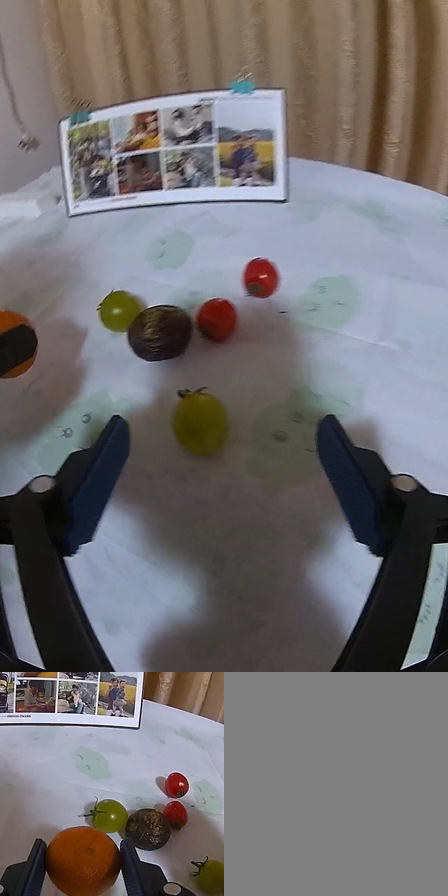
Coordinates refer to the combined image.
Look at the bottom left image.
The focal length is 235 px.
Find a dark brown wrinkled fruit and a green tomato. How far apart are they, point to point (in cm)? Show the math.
Dark brown wrinkled fruit: at (148, 829), depth ≈ 18.5 cm
Green tomato: at (109, 815), depth ≈ 19.2 cm
Offset in the image plane ≈ 3.3 cm
Depth offset = 19.2 - 18.5 = 0.7 cm
Total distance = sqrt(offset in the image plane^2 + depth offset^2) = sqrt(3.3^2 + 0.7^2) = 3.4 cm
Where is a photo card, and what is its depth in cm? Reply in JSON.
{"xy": [54, 685], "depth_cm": 33.8}
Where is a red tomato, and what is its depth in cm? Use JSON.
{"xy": [176, 813], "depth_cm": 20.8}
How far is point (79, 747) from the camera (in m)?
0.315
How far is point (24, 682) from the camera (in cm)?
32.5
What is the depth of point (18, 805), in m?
0.213
